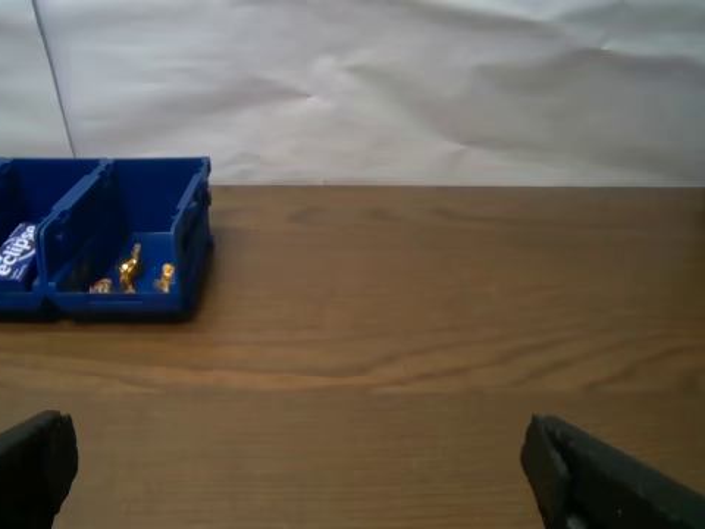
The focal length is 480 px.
### Which of these two is further from the camera: the spot at (577, 262), the spot at (561, 124)?
spot at (561, 124)

### Could you estimate how far the spot at (181, 422) is from the camera? [centimeters] Number only.
28.6

### delta depth the spot at (467, 152) vs the spot at (536, 391)? [centimeters] Number only.
25.8

### depth of the spot at (605, 132)
[centimeters] Number only.
60.3

### In this photo, does the spot at (91, 375) lie less than 72 cm from the point the shot was taken from?
yes

